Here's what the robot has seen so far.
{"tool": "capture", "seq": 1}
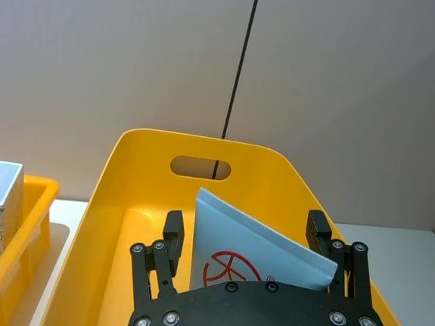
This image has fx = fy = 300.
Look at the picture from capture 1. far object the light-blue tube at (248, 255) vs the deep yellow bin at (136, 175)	deep yellow bin
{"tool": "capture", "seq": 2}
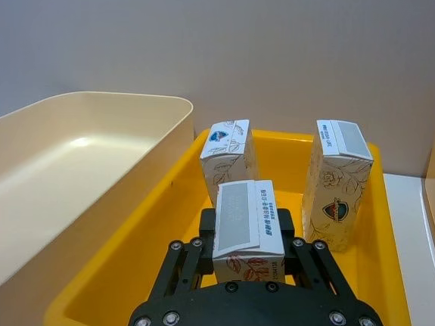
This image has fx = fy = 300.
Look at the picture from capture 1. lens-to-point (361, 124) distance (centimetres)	39.5
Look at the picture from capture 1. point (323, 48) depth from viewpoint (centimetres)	34.1
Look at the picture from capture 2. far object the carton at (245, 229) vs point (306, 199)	point (306, 199)
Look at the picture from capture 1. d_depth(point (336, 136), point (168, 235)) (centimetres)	24.6
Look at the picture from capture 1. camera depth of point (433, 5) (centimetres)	32.8
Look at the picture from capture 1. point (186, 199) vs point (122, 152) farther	point (186, 199)
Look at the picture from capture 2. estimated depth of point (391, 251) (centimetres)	17.2
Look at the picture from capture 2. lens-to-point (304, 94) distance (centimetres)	34.7
